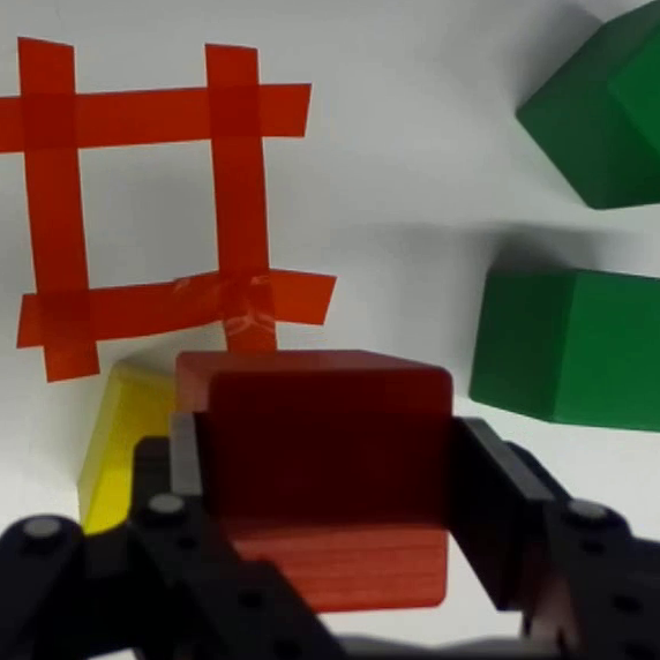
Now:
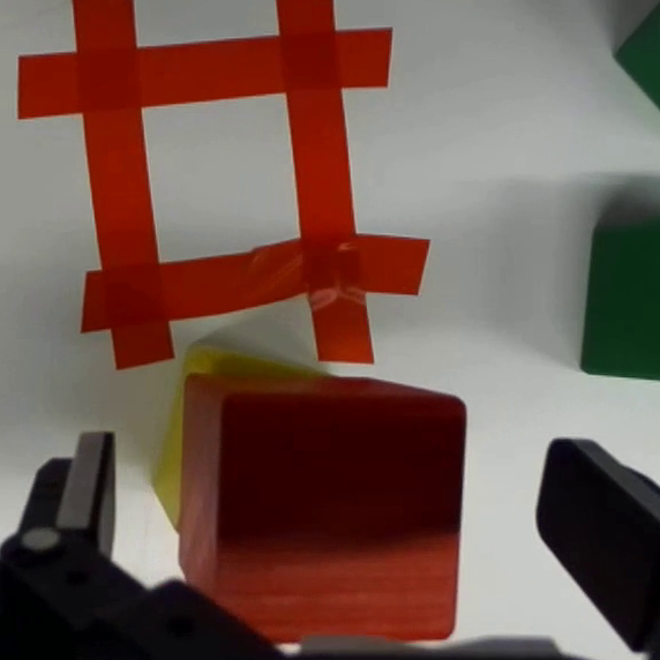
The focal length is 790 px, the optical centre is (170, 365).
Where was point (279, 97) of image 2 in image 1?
[205, 143]
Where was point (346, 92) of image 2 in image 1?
[266, 141]
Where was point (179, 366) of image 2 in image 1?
[103, 381]
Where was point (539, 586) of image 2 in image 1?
hidden
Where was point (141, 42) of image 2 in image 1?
[79, 89]
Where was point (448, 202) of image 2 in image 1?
[355, 243]
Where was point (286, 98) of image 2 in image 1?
[211, 144]
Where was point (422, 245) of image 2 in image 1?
[330, 280]
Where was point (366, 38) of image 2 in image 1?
[286, 92]
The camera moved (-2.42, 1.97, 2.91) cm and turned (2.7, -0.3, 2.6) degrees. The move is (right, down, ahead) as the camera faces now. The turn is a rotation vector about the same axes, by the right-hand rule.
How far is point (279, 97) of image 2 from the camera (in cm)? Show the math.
Same point in image 1: (205, 143)
Lens distortion: small
With the camera's turn undone = (205, 143) rotated by (-2.7, 0.3, -2.6) degrees = (200, 181)
Shift in y = 181 − 97 = 84 px
Pixels from centre = 181 − 365 = -184 px
Depth = (focal length × move down − pixels from centre × move ahead) ÷ shift = (790 × 1.97 − (-184) × 2.91) ÷ 84 = (1556.3 − (-535.44)) ÷ 84 = 2091.74 ÷ 84 = 24.9 cm
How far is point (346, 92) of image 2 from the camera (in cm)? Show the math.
Same point in image 1: (266, 141)
Lens distortion: small
With the camera's turn undone = (266, 141) rotated by (-2.7, 0.3, -2.6) degrees = (260, 176)
Shift in x = 260 − 346 = -86 px
Pixels from centre = 260 − 170 = 90 px
Depth = (focal length × move right − pixels from centre × move ahead) ÷ shift = (790 × (-2.42) − 90 × 2.91) ÷ (-86) = (-1911.8 − 261.9) ÷ (-86) = -2173.7 ÷ (-86) = 25.3 cm
